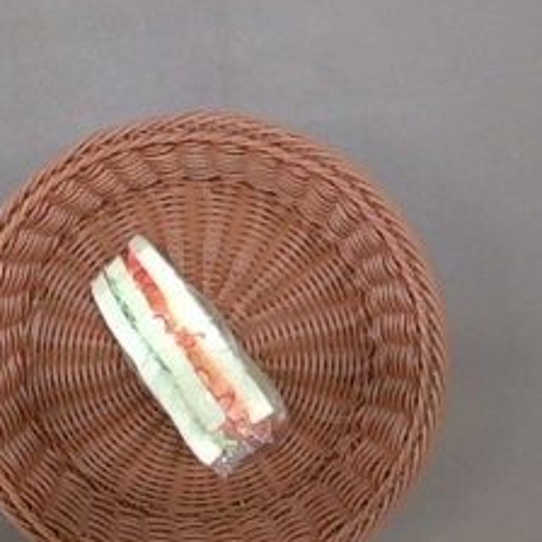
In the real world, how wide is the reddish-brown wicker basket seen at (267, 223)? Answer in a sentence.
The true width of the reddish-brown wicker basket seen at (267, 223) is 29.0 centimetres.
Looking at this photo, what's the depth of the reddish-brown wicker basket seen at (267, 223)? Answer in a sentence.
Relative to the camera, the reddish-brown wicker basket seen at (267, 223) sits at a depth of 58.2 centimetres.
